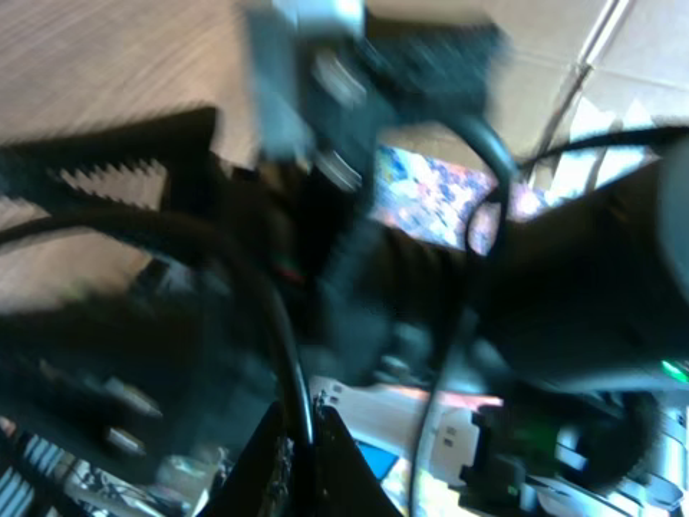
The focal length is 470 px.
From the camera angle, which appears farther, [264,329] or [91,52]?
[91,52]

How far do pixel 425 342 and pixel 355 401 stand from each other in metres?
0.28

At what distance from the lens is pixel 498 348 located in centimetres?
14.6

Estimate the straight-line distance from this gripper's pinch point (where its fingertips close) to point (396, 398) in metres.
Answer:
0.33

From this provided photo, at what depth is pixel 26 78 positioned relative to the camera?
0.865 ft

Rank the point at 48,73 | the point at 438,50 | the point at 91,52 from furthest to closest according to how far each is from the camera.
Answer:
the point at 91,52
the point at 48,73
the point at 438,50

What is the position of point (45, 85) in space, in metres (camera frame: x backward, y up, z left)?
(-0.278, 0.109, 0.189)

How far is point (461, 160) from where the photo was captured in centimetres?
86.3

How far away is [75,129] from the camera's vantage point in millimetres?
317

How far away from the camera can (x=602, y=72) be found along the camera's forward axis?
713 mm

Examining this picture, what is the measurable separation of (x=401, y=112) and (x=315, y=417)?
0.187ft

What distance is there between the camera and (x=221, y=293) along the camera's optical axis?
0.10m

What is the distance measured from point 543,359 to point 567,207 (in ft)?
0.14

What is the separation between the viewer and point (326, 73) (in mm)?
83

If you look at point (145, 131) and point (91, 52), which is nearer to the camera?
point (145, 131)

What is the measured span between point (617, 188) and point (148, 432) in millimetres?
125

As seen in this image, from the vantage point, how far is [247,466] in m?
0.07

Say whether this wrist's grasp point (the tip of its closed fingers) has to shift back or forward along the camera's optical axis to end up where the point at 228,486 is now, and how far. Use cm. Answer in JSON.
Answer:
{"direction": "back", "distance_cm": 3.5}

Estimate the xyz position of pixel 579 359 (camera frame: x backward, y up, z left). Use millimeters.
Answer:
(-127, -27, -61)

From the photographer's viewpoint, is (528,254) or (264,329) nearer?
(264,329)

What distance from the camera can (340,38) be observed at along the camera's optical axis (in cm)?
8.2

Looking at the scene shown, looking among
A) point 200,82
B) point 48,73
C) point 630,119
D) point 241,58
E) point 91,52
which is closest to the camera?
point 48,73

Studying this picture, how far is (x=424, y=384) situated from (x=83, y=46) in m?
0.31

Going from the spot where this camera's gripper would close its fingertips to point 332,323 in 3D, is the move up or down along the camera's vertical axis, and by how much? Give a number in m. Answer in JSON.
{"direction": "up", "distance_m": 0.017}

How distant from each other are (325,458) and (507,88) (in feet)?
2.60

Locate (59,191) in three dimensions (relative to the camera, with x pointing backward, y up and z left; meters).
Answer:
(-0.153, 0.023, 0.099)

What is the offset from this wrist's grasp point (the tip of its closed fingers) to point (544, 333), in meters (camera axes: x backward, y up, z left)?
(-0.034, 0.014, -0.062)
